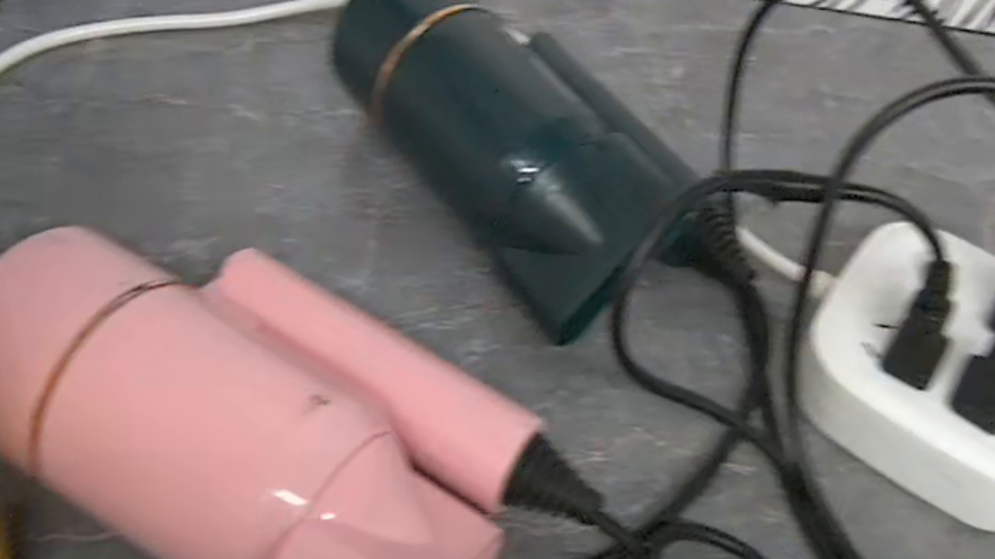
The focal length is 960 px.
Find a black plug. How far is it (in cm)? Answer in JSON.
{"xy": [910, 360], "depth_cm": 33.4}
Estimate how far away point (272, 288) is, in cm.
32.4
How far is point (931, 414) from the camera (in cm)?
32.5
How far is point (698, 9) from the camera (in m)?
0.52
